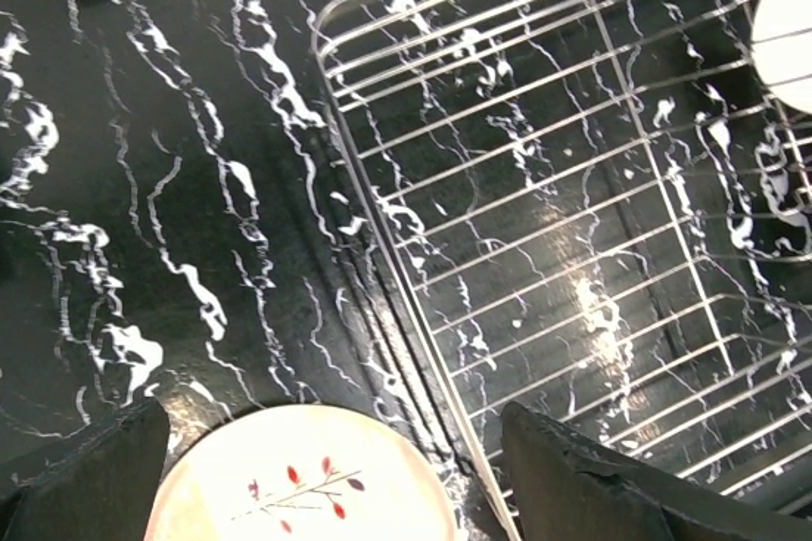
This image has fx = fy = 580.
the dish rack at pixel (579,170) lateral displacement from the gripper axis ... 16.7 centimeters to the right
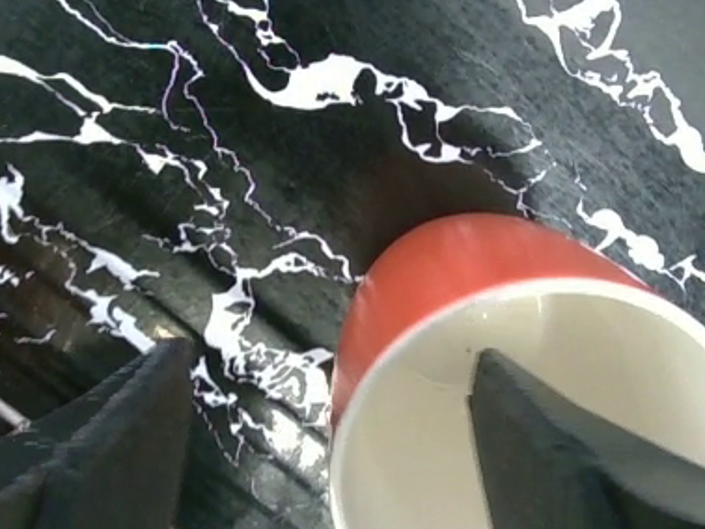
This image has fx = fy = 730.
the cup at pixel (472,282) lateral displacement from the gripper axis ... 2.7 centimeters to the right
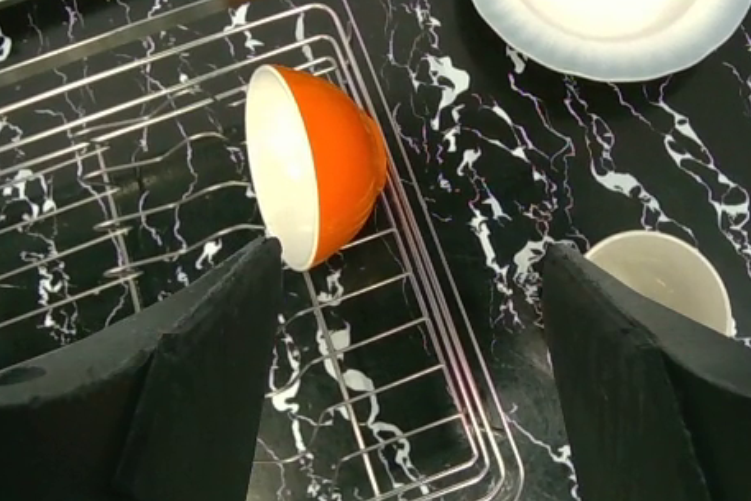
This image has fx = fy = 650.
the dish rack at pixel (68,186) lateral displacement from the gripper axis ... 24.4 centimeters to the left
